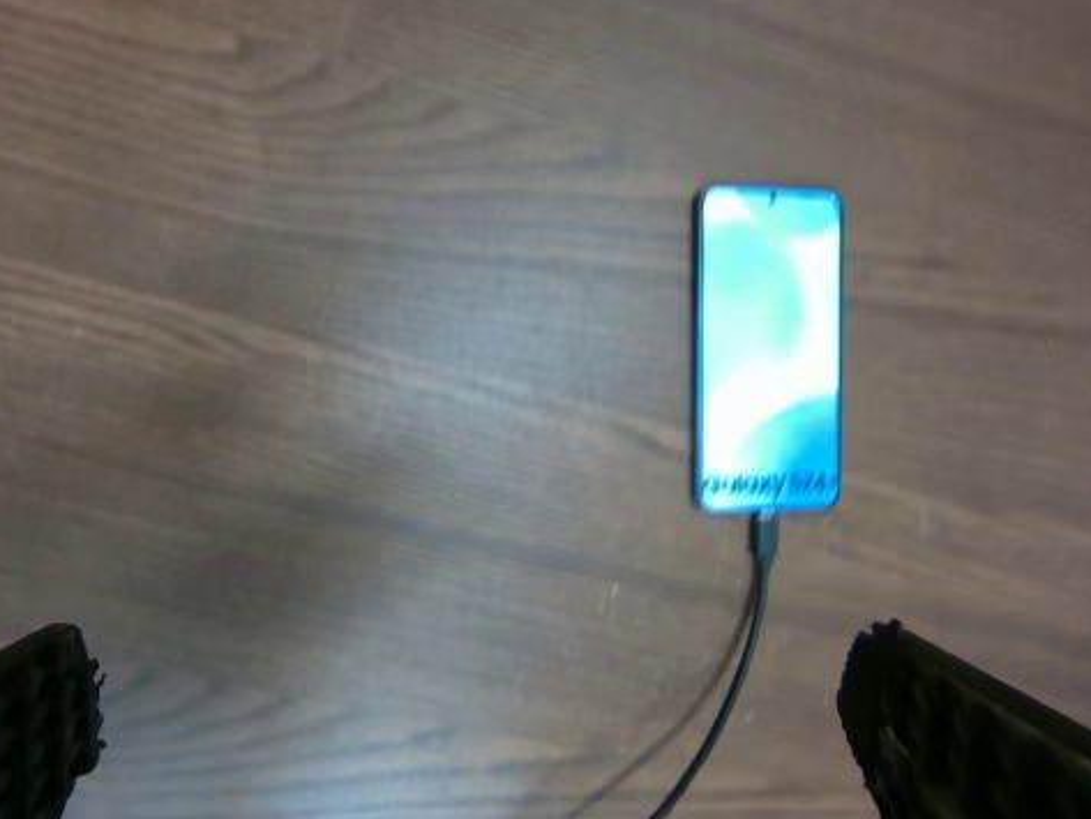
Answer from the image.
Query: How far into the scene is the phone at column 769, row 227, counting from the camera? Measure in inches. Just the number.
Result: 14.3
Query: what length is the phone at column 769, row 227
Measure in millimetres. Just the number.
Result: 158
